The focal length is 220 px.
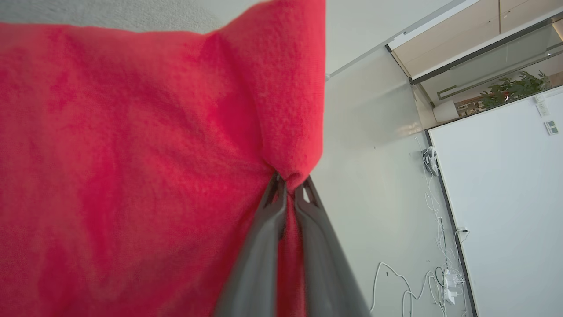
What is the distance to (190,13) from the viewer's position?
241 millimetres

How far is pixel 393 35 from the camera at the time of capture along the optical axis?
63.8 cm

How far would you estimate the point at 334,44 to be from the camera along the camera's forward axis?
0.660 m

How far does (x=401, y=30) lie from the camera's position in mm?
624

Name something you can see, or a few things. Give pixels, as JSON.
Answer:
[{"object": "red garment", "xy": [131, 154]}]

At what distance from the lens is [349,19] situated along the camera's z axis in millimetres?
579

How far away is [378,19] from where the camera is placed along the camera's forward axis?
0.581 metres

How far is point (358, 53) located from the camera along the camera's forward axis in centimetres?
70.5

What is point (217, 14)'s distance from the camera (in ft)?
0.924
